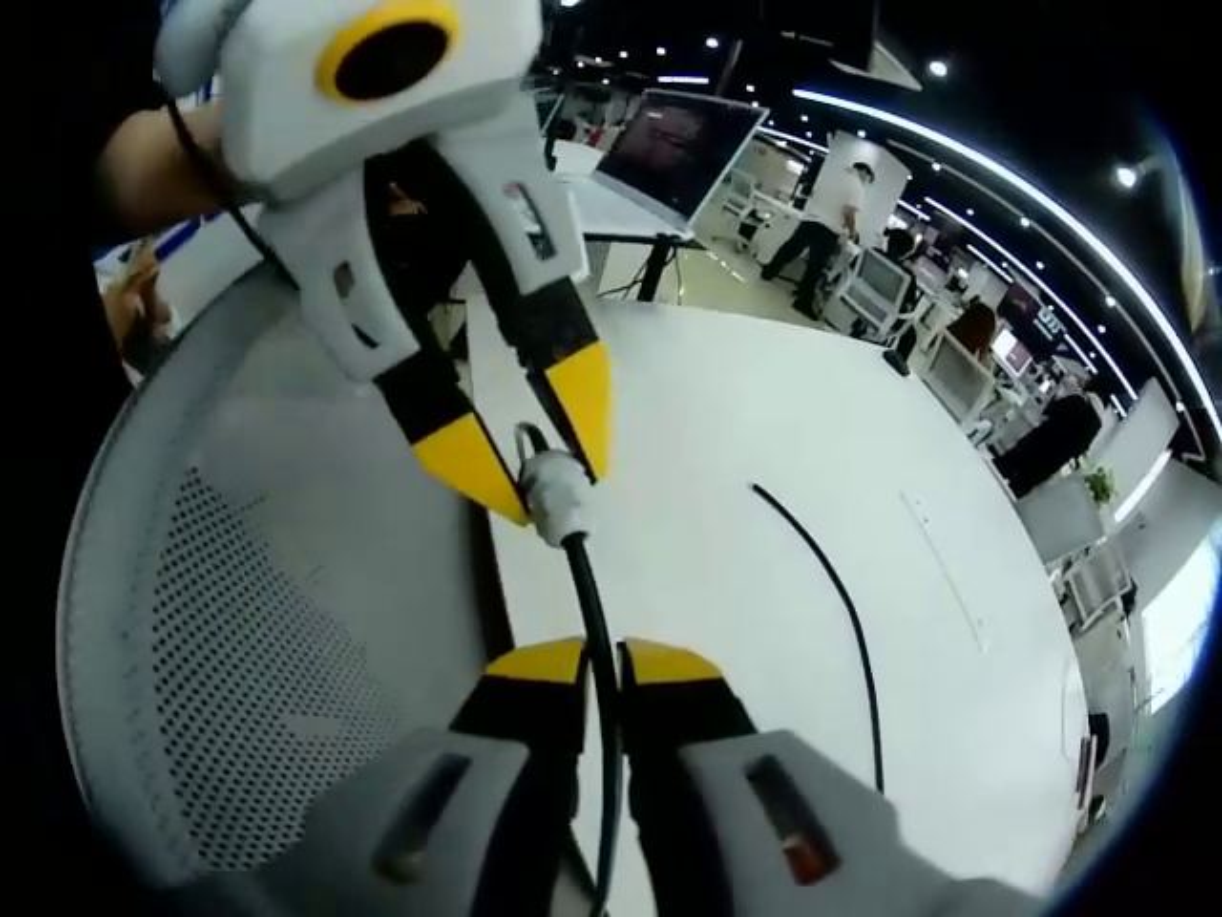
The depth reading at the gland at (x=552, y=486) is 12 cm.
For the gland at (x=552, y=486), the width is 2 cm.
